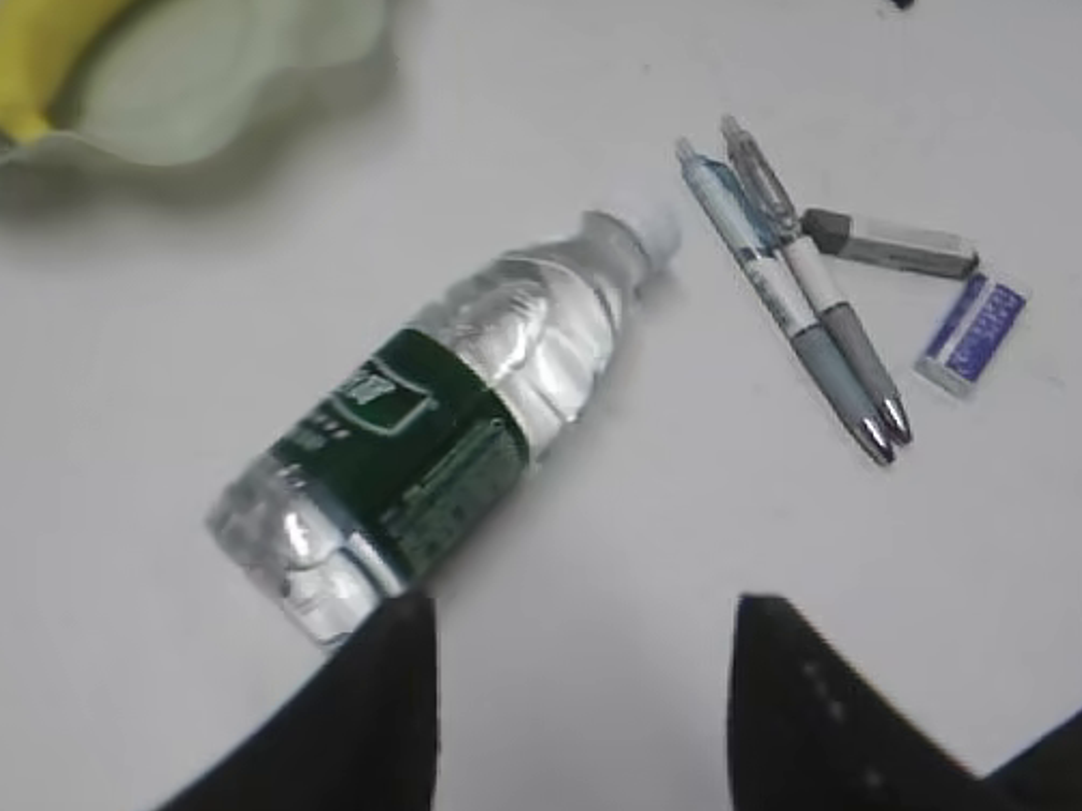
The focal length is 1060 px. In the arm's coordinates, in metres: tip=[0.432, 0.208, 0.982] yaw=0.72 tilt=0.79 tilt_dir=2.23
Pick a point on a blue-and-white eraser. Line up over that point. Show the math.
Blue-and-white eraser: at (986, 308)
Spot straight below the gripper: (526, 800)
Gap right in the picture ≈ 0.164 m
Gap up in the picture ≈ 0.170 m
Picture right, in the arm's axes = (cos(yaw), sin(yaw)) = (cos(0.72), sin(0.72)) = (0.752, 0.659)
Picture up, in the arm's axes = (-sin(yaw), cos(yaw)) = (-0.659, 0.752)
Move = gap right × picture right + gap up × picture up = 0.164 × (0.752, 0.659) + 0.170 × (-0.659, 0.752) = (0.011, 0.236) m
Target = tip + move = (0.432, 0.208) + (0.011, 0.236) = (0.443, 0.444) m
Length of the move = √(0.011² + 0.236²) = 0.236 m
Lined up to begin with (within 0.02 m)? 0.236 ≥ 0.02, so no
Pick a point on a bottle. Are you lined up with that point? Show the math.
Bottle: at (394, 467)
Spot straight below the gripper: (526, 800)
Gap right in the picture ≈ -0.040 m
Gap up in the picture ≈ 0.079 m
Picture right, in the arm's axes = (cos(yaw), sin(yaw)) = (cos(0.72), sin(0.72)) = (0.752, 0.659)
Picture up, in the arm's axes = (-sin(yaw), cos(yaw)) = (-0.659, 0.752)
Move = gap right × picture right + gap up × picture up = -0.040 × (0.752, 0.659) + 0.079 × (-0.659, 0.752) = (-0.082, 0.033) m
Target = tip + move = (0.432, 0.208) + (-0.082, 0.033) = (0.350, 0.241) m
Length of the move = √((-0.082)² + 0.033²) = 0.088 m
Lined up (within 0.02 m)? 0.088 ≥ 0.02, so no
